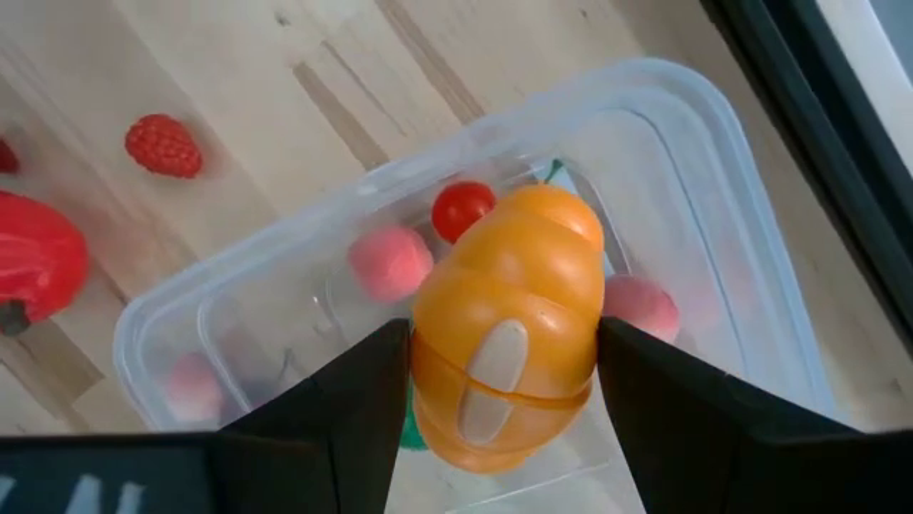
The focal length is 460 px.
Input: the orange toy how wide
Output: 0.037 metres
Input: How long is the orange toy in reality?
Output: 0.064 metres
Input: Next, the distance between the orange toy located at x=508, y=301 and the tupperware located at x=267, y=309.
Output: 0.164 metres
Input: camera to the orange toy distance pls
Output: 0.089 metres
